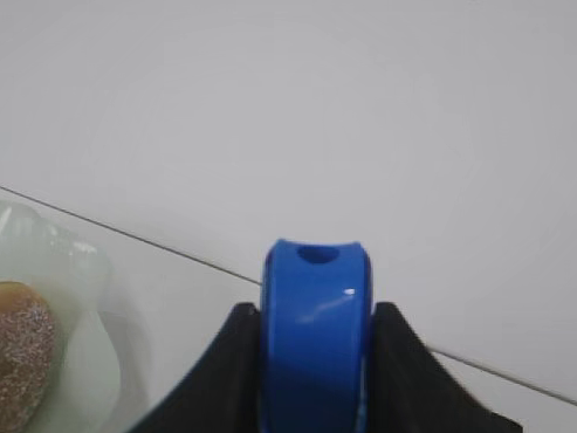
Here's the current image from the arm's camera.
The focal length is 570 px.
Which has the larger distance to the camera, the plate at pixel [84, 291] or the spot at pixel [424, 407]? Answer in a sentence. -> Checking the plate at pixel [84, 291] against the spot at pixel [424, 407], the farther from the camera turns out to be the plate at pixel [84, 291].
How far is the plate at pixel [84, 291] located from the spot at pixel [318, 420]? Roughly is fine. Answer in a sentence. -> The spot at pixel [318, 420] lies at a distance from the plate at pixel [84, 291] of about 22cm.
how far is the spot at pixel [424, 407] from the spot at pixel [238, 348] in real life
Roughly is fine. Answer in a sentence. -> The real-world distance between the spot at pixel [238, 348] and the spot at pixel [424, 407] is approximately 3cm.
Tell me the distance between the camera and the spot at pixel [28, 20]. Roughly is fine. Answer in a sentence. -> From where the picture was taken, the spot at pixel [28, 20] is about 60cm away.
